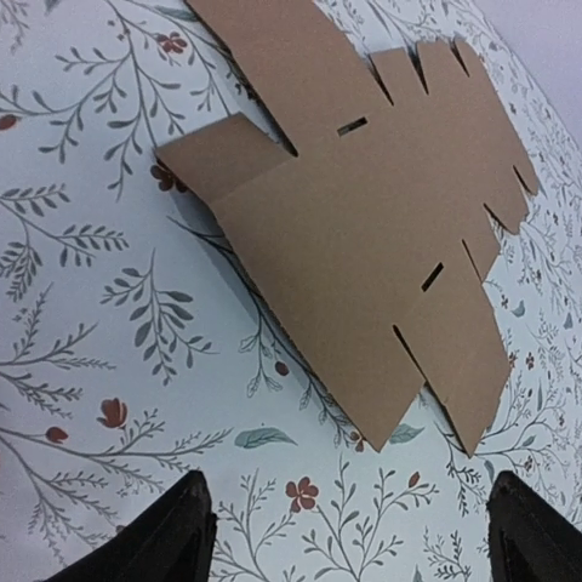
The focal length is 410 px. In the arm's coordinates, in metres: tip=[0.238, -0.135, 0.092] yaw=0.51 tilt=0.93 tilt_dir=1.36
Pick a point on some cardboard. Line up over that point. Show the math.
Cardboard: at (361, 237)
Going straight down, the gripper lands at: (208, 442)
Error right in the image: about 0.076 m
Error up in the image: about 0.103 m
Image right, in the arm's axes = (cos(yaw), sin(yaw)) = (cos(0.51), sin(0.51)) = (0.873, 0.488)
Image up, in the arm's axes = (-sin(yaw), cos(yaw)) = (-0.488, 0.873)
Move = error right * image right + error up * image up = 0.076 * (0.873, 0.488) + 0.103 * (-0.488, 0.873) = (0.016, 0.127) m
Target = tip + move = (0.238, -0.135) + (0.016, 0.127) = (0.254, -0.008) m
Distance to move = sqrt(0.016^2 + 0.127^2) = 0.128 m
Lined up before the move (within 0.02 m)? 0.128 >= 0.02, so no
